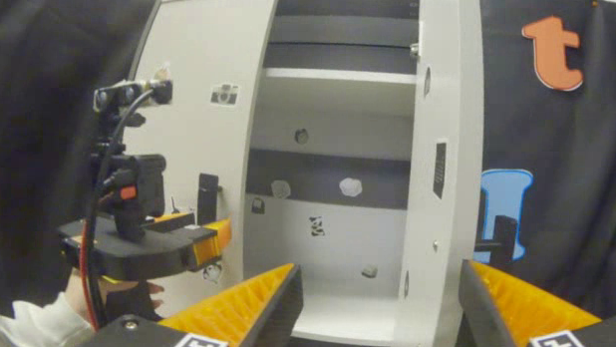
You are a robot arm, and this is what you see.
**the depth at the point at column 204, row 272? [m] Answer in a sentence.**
The estimated depth of the point at column 204, row 272 from the camera is 0.456 meters.

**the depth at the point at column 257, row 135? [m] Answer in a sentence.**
The estimated depth of the point at column 257, row 135 from the camera is 0.759 meters.

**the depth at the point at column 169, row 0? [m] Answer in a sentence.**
The estimated depth of the point at column 169, row 0 from the camera is 0.488 meters.

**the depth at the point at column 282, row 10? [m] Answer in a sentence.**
The estimated depth of the point at column 282, row 10 from the camera is 0.502 meters.

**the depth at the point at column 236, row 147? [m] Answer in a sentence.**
The estimated depth of the point at column 236, row 147 from the camera is 0.436 meters.

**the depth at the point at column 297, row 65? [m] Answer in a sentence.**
The estimated depth of the point at column 297, row 65 from the camera is 0.719 meters.

